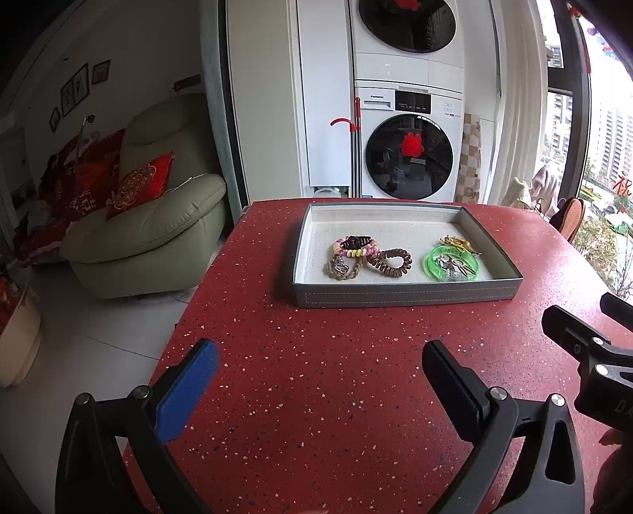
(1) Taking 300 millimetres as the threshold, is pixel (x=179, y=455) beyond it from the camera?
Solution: No
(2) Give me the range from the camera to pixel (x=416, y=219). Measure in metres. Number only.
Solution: 0.416
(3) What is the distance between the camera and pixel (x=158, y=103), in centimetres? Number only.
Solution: 106.3
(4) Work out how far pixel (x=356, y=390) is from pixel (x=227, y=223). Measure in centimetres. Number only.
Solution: 125.3
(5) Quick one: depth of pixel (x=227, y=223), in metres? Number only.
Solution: 1.265
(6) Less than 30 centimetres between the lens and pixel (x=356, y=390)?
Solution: Yes
